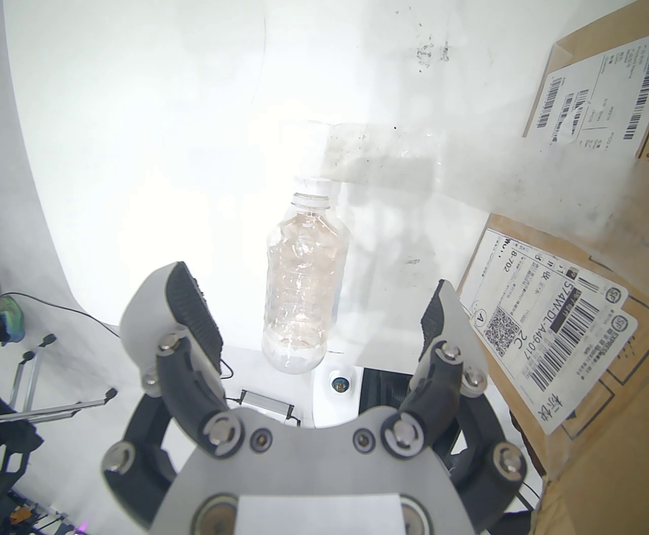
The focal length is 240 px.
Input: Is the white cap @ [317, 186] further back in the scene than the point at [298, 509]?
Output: yes
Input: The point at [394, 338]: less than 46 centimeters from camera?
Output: yes
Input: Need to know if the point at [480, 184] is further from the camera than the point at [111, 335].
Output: no
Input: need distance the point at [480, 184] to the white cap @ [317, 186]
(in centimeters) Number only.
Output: 13.8
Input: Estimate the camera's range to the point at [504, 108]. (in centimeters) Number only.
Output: 17.5
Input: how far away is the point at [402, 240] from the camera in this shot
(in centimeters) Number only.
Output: 22.9
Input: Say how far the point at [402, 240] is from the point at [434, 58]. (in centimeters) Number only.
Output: 14.2
